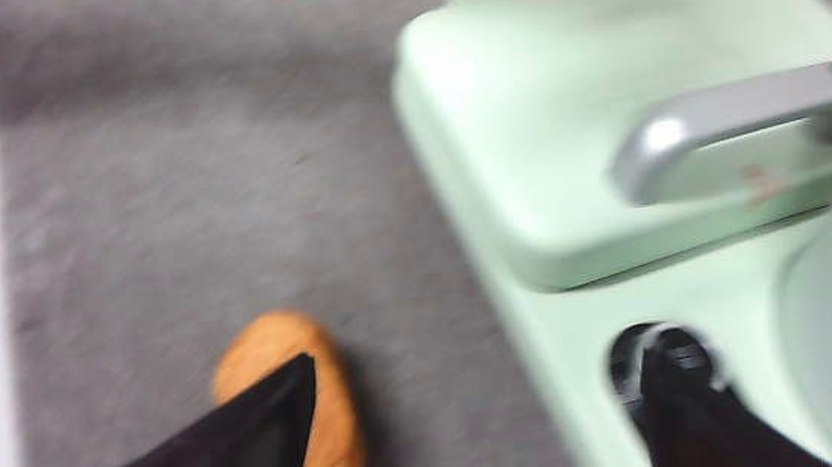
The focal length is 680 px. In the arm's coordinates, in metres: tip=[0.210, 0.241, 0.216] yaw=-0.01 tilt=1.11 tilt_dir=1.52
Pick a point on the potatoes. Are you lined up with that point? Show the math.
Potatoes: pixel (332, 460)
Where the gripper would land if lowered straight down: below the image
Offset right in the image ≈ -0.041 m
Offset up in the image ≈ 0.047 m
Image right, in the arm's axes = (cos(yaw), sin(yaw)) = (cos(-0.01), sin(-0.01)) = (1.000, -0.010)
Image up, in the arm's axes = (-sin(yaw), cos(yaw)) = (0.010, 1.000)
Move = offset right × image right + offset up × image up = -0.041 × (1.000, -0.010) + 0.047 × (0.010, 1.000) = (-0.041, 0.047) m
New position = tip + move = (0.210, 0.241) + (-0.041, 0.047) = (0.169, 0.288) m
Length of the move = √((-0.041)² + 0.047²) = 0.062 m
Lined up (within 0.02 m)? 0.062 ≥ 0.02, so no
